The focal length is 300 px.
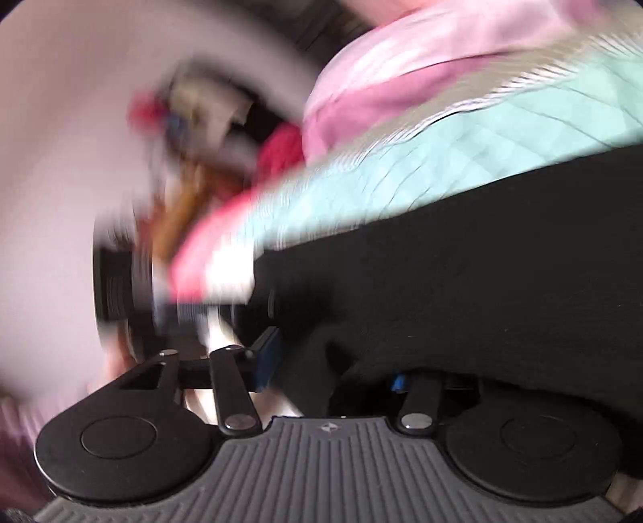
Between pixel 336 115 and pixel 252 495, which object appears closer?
pixel 252 495

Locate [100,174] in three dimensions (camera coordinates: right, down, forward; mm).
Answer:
(-1561, -596, 1563)

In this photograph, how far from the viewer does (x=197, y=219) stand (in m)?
1.839

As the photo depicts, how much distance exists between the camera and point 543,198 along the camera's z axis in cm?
10.0

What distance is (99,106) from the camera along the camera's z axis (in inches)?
57.89

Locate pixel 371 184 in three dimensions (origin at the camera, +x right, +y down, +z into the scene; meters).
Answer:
(0.036, -0.064, 0.242)

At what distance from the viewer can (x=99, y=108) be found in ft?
4.833

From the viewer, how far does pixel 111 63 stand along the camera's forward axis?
1427 mm

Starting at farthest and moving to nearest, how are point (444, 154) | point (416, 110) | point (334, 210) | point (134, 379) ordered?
point (334, 210)
point (416, 110)
point (444, 154)
point (134, 379)

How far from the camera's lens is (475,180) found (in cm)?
14.9

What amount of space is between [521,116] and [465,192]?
6.2cm

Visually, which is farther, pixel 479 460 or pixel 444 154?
pixel 444 154

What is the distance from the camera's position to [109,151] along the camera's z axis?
61.84 inches

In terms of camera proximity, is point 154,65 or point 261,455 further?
point 154,65

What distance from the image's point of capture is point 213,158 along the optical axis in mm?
1879

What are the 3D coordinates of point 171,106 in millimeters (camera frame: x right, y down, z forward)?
(-1048, -1041, 1620)

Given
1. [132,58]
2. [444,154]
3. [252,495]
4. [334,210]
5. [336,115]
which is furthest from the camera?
[132,58]

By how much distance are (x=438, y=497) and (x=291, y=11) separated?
205.1 centimetres

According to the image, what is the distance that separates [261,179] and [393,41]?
4.837 feet

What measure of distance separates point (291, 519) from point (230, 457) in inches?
0.72

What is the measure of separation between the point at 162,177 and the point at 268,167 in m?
0.756

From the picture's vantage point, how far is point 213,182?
5.961ft

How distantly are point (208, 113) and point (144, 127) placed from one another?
484 millimetres
